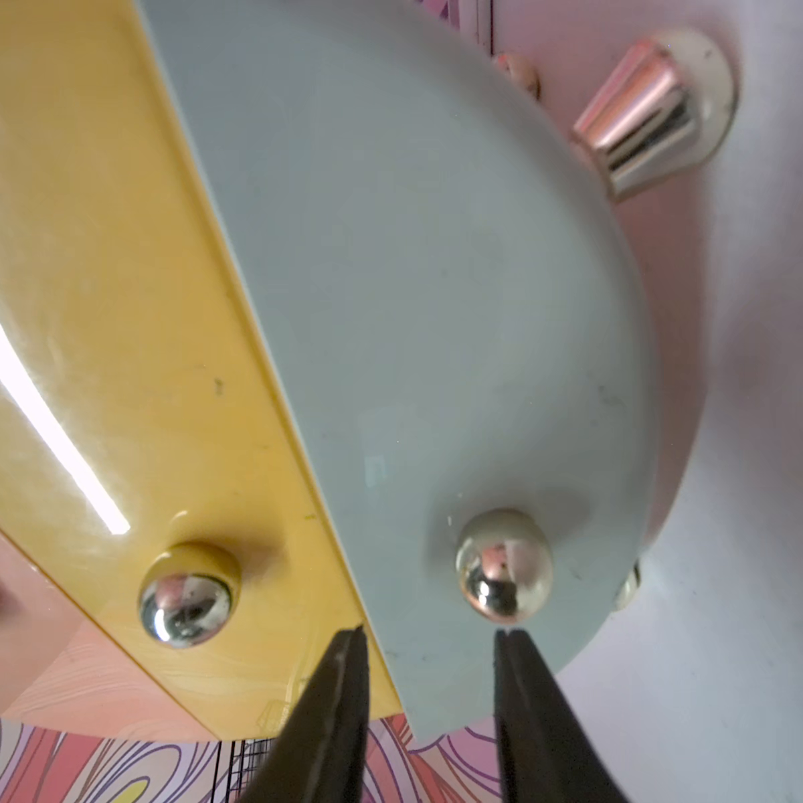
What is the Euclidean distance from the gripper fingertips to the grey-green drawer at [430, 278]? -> 7.3 cm in a straight line.
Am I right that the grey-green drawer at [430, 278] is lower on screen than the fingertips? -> No.
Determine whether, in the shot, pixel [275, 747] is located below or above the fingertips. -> Pixel [275, 747] appears below the fingertips in the shot.
